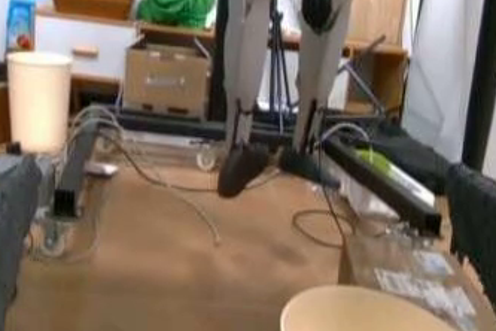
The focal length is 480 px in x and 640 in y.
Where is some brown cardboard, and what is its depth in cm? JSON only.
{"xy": [167, 76], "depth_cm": 213.5}
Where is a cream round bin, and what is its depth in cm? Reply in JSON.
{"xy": [37, 75], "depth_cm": 179.7}
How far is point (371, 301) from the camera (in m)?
0.636
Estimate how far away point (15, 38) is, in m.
2.374
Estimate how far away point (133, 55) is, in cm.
210.3
